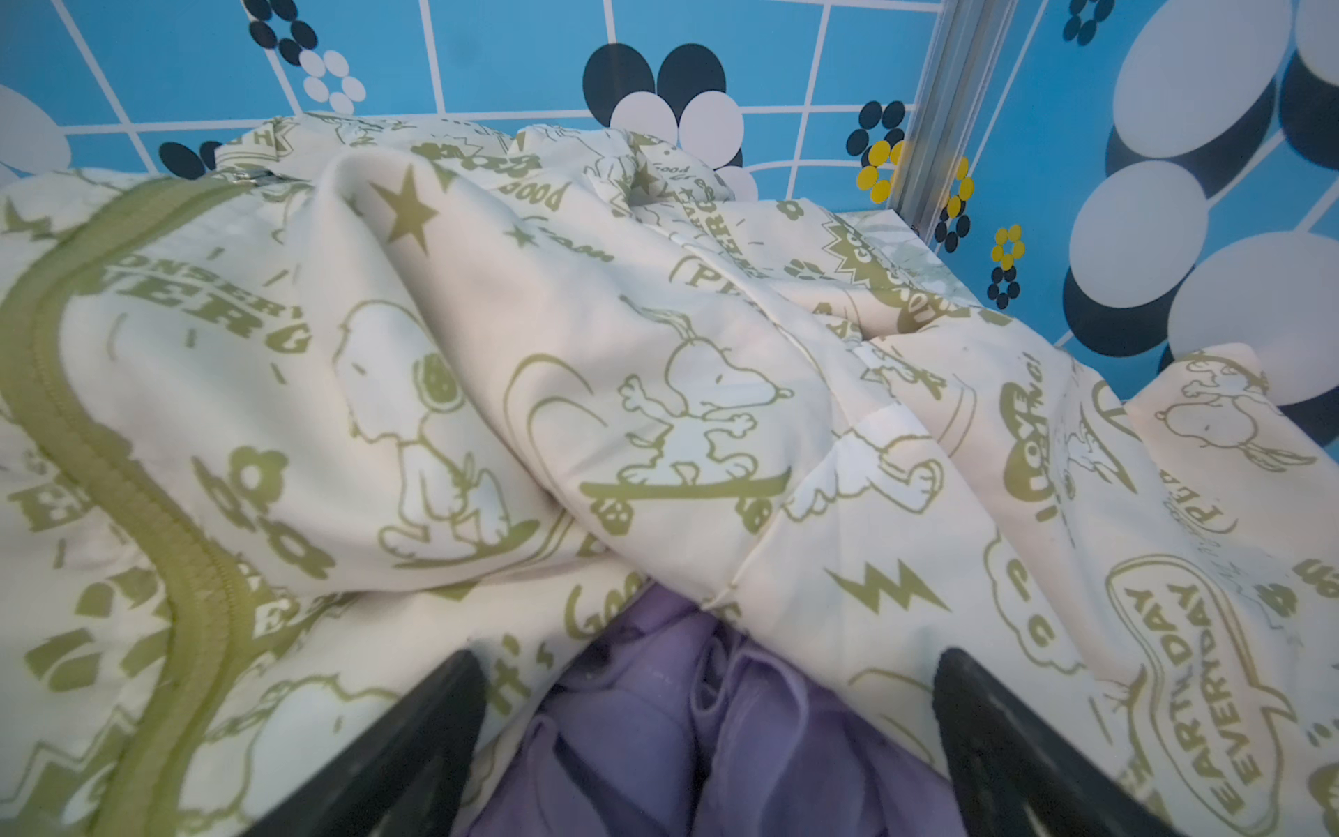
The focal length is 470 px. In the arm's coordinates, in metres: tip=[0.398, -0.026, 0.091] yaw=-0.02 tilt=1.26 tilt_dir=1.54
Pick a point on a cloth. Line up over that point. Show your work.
Cloth: at (681, 736)
Where the gripper would land: (699, 702)
Gap right in the image ~ -0.004 m
Gap up in the image ~ -0.005 m
Image right, in the arm's axes = (cos(yaw), sin(yaw)) = (cos(-0.02), sin(-0.02)) = (1.000, -0.020)
Image up, in the arm's axes = (-sin(yaw), cos(yaw)) = (0.020, 1.000)
Move = gap right * image right + gap up * image up = -0.004 * (1.000, -0.020) + (-0.005) * (0.020, 1.000) = (-0.004, -0.005) m
Target = tip + move = (0.398, -0.026) + (-0.004, -0.005) = (0.394, -0.031) m
Distance to move = sqrt((-0.004)**2 + (-0.005)**2) = 0.006 m
Already lined up (within 0.02 m)? 0.006 < 0.02, so yes
